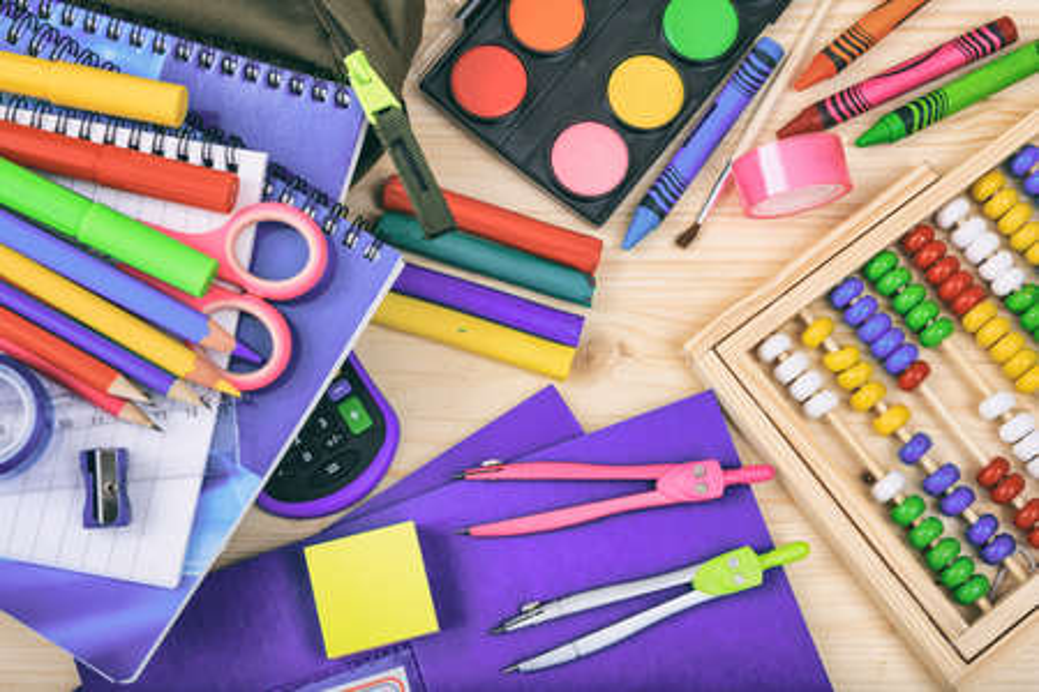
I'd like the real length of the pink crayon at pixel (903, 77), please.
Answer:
About 9.8 centimetres
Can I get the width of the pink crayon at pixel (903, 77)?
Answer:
About 1.1 centimetres
